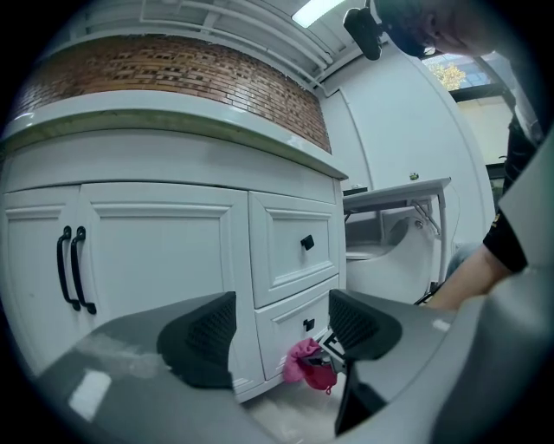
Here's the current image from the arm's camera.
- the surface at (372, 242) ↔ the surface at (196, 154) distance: 1284 mm
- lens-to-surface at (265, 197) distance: 251 mm
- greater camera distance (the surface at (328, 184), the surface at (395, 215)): the surface at (395, 215)
